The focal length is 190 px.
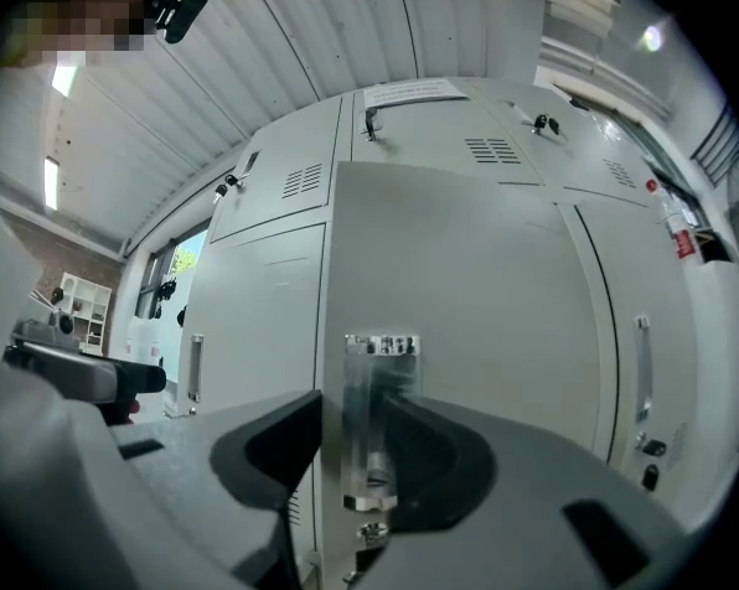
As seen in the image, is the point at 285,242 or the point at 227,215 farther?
the point at 227,215

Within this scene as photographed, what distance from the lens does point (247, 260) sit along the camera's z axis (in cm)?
24.3

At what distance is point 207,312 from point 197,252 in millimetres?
2232

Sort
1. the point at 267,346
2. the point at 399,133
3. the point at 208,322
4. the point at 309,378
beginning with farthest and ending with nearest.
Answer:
the point at 399,133 > the point at 208,322 > the point at 267,346 > the point at 309,378

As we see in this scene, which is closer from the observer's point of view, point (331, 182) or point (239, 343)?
point (239, 343)

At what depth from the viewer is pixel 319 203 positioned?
0.789ft

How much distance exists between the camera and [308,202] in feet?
0.809

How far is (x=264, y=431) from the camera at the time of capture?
0.159 ft

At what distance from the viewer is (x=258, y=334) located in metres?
0.202

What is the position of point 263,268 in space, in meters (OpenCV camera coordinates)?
(-0.143, -0.037, 0.230)

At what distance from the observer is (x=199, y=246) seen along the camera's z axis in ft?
5.381

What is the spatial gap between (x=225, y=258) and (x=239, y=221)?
0.075m

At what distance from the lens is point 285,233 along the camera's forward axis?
239 mm

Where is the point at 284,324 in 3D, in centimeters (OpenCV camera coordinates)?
(-9.6, 3.3, 19.7)

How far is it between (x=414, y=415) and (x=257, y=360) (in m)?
0.197

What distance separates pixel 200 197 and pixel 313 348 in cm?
223.4

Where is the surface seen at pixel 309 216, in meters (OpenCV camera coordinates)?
(-0.080, -0.108, 0.238)

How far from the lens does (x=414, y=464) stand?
0.208 feet

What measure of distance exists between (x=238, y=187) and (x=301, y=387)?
0.419 m

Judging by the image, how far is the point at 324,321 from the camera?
7.40 inches

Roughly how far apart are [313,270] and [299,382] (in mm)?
123

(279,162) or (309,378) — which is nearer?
(309,378)

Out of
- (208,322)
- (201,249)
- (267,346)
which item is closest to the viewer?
(267,346)
